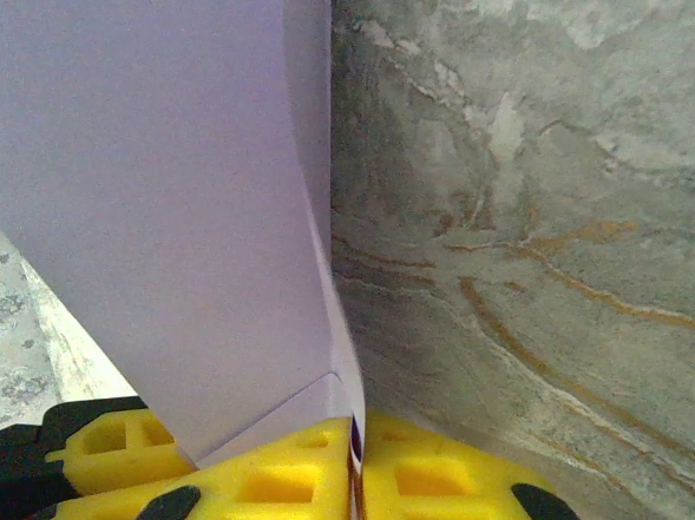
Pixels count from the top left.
the point at [319, 499] range from camera (inches): 2.4
camera-to-point at [106, 487] distance (inches): 4.3
the point at [198, 434] camera range (inches): 4.3
sensor-to-point at [194, 430] distance (inches): 4.2
